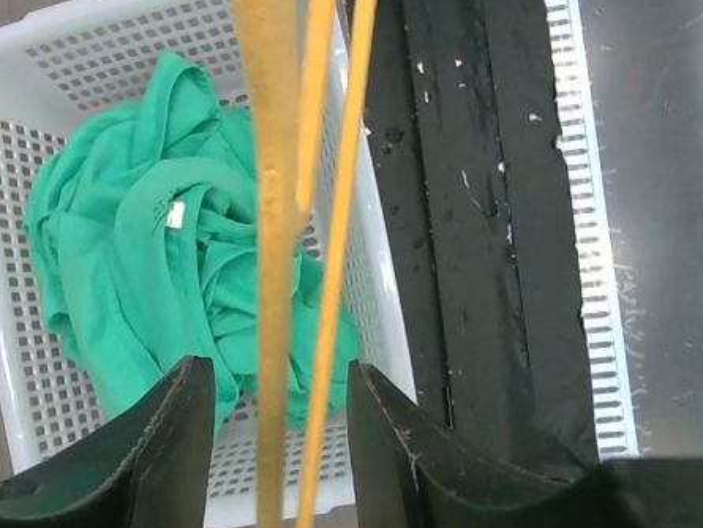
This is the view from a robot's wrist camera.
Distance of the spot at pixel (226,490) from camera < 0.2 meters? nope
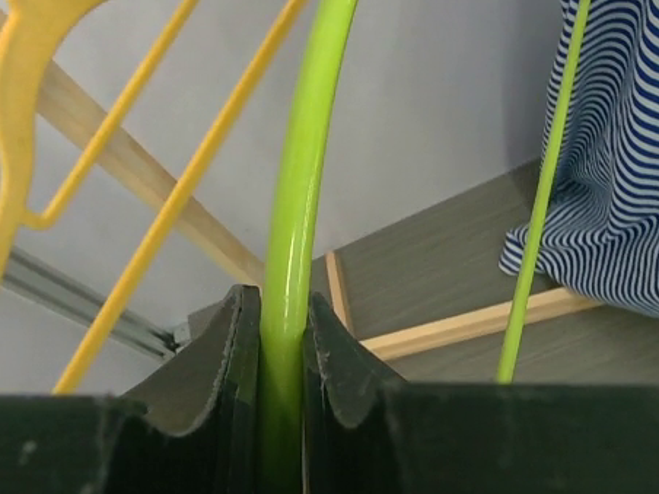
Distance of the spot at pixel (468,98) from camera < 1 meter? yep
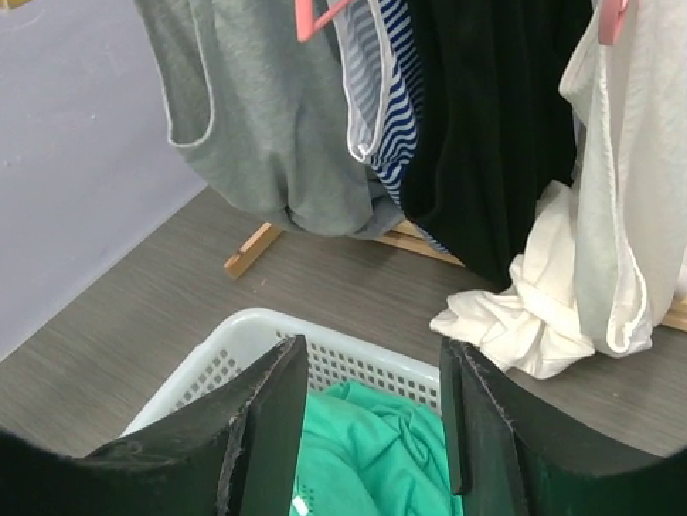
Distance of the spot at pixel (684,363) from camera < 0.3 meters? nope
